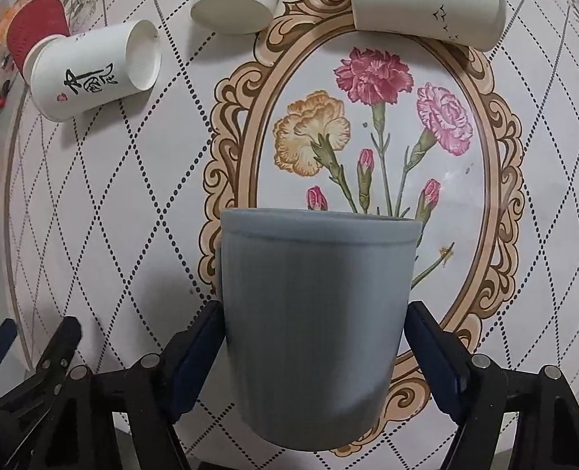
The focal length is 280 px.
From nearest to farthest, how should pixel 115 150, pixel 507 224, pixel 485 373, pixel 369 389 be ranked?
pixel 485 373 → pixel 369 389 → pixel 507 224 → pixel 115 150

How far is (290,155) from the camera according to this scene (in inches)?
6.09

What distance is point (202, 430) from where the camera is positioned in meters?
0.182

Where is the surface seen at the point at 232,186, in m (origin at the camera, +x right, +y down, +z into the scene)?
(-0.034, -0.029, 0.161)

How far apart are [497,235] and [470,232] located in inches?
0.89

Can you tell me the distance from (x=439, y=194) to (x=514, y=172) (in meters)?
0.065

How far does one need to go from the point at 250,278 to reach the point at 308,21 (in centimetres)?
17.1

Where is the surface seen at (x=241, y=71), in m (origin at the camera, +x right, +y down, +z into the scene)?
(-0.033, -0.106, 0.154)

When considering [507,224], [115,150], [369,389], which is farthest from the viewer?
[115,150]

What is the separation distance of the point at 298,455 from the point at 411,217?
204 millimetres

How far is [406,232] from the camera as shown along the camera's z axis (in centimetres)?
8.4

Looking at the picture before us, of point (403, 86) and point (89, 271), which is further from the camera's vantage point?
point (89, 271)

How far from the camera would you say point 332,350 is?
82mm

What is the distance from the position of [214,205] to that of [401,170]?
4.44 inches

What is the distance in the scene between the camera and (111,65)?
0.117 meters

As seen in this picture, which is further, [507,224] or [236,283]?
[507,224]

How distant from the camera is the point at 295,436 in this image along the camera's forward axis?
3.49 inches

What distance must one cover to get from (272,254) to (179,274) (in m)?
0.115

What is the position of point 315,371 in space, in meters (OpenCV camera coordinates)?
(0.008, 0.045, 0.083)

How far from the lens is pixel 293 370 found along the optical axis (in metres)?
0.084

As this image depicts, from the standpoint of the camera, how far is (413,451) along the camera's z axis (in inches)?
6.31

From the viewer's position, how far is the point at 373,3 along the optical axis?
0.104m
